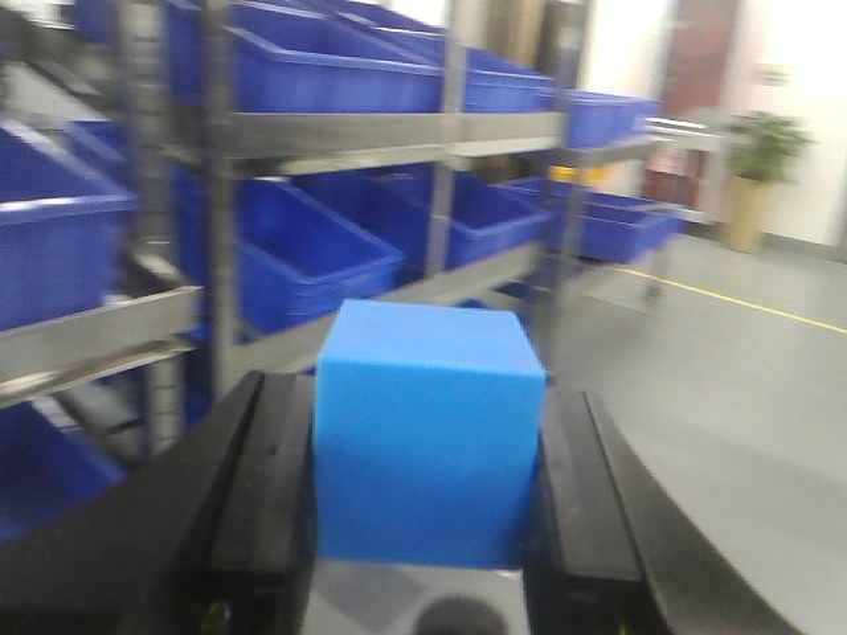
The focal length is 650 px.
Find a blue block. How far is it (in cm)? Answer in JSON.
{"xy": [430, 390], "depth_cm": 9.2}
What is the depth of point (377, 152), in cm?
130.3
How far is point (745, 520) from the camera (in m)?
2.13
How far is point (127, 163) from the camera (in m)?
0.96
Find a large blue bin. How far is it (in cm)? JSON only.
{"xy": [305, 258], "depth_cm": 153.2}
